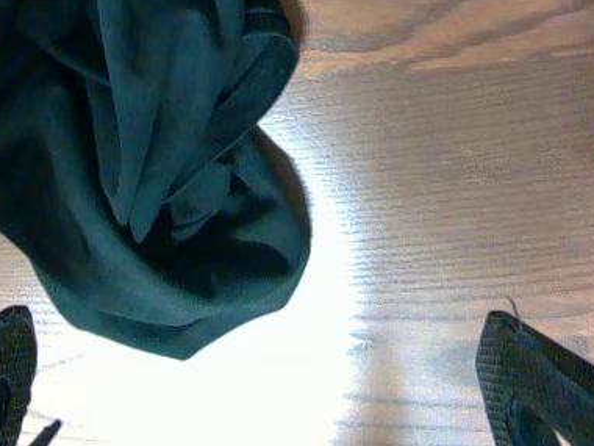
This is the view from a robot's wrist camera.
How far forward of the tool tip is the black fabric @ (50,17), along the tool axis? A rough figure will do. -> Still 20 cm.
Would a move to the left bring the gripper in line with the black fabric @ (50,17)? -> Yes
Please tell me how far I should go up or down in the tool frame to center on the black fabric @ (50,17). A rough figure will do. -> Target offset 3 cm up.
